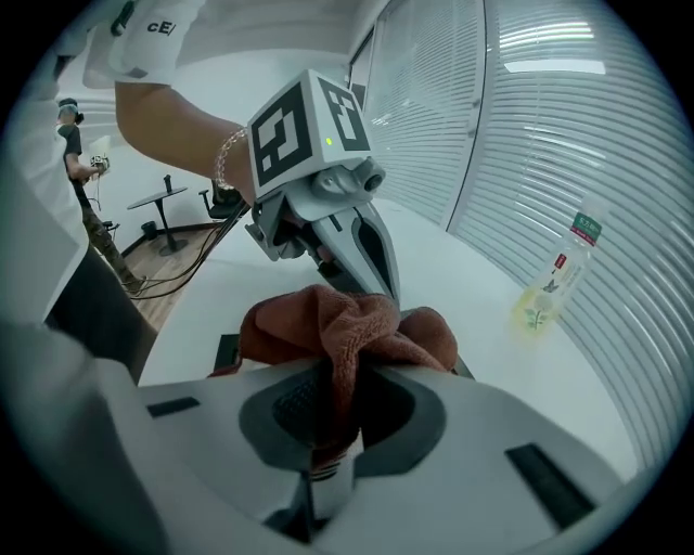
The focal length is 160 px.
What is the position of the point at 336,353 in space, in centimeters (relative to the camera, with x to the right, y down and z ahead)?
(-0.7, 4.3, 8.6)

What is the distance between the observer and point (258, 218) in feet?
0.388

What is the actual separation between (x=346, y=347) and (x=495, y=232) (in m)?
0.481

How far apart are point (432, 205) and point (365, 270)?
553 mm

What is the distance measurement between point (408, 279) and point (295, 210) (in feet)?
0.681

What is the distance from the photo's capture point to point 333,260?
12.5 centimetres

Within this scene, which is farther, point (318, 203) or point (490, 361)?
point (490, 361)

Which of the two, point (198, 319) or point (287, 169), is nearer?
point (287, 169)

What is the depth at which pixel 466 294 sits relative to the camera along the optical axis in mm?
236

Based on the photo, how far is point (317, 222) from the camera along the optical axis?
10.9 centimetres

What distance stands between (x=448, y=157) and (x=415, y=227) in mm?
267

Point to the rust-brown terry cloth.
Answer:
(341, 325)

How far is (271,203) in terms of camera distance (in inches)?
4.14

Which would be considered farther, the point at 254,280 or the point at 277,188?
the point at 254,280

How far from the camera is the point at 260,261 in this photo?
10.09 inches

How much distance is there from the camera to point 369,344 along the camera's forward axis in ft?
0.282

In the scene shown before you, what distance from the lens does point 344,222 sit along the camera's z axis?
4.92 inches

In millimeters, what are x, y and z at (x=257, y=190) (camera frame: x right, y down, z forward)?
(-67, -64, 104)
